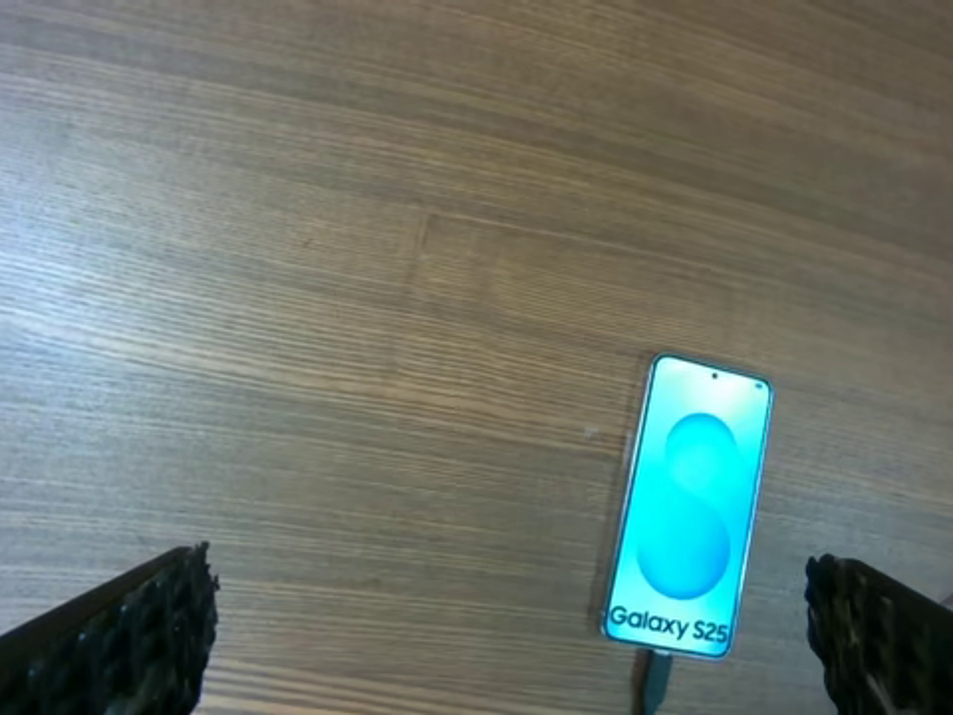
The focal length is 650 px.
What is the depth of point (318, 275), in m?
0.309
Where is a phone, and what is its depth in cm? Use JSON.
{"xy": [676, 584], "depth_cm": 32.3}
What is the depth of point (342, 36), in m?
0.325
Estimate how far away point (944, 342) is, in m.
0.386
